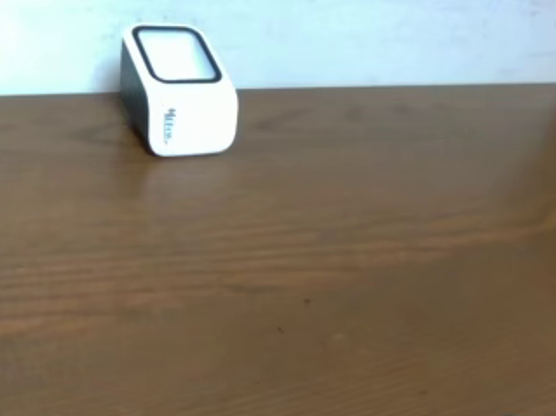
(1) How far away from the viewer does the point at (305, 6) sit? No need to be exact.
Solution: ~0.70 m
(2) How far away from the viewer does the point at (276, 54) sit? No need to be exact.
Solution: ~0.71 m
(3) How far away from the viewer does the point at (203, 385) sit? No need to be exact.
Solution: ~0.31 m
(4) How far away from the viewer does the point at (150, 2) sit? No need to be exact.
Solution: ~0.60 m
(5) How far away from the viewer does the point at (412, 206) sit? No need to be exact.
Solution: ~0.54 m
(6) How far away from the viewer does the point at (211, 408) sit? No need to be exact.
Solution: ~0.30 m
